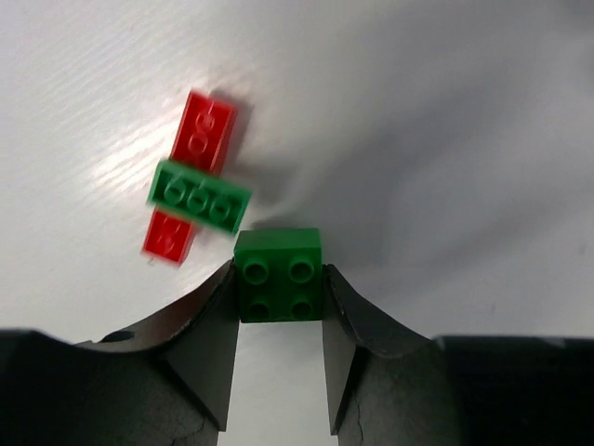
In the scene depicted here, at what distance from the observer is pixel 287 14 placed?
12.5cm

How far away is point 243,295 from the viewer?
135mm

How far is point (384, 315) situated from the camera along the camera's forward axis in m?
0.091

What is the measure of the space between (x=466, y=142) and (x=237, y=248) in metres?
0.094

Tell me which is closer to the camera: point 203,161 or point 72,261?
point 203,161

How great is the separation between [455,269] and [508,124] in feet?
0.201

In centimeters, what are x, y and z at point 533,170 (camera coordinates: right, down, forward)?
(9.1, -2.0, 13.9)

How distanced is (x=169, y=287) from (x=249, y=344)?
4.6 cm

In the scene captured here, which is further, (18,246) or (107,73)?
(18,246)

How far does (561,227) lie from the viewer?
146mm

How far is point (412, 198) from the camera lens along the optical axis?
0.145 m

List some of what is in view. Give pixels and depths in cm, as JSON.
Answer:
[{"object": "green lego", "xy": [200, 195], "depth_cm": 12.1}, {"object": "long red lego", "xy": [202, 139], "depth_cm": 12.5}]

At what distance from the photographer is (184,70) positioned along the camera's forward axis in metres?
0.133

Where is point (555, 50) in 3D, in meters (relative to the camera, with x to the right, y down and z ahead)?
(0.090, -0.060, 0.125)

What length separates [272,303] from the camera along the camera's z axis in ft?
0.449

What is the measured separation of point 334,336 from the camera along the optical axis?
96 mm

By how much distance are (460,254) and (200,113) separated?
117mm
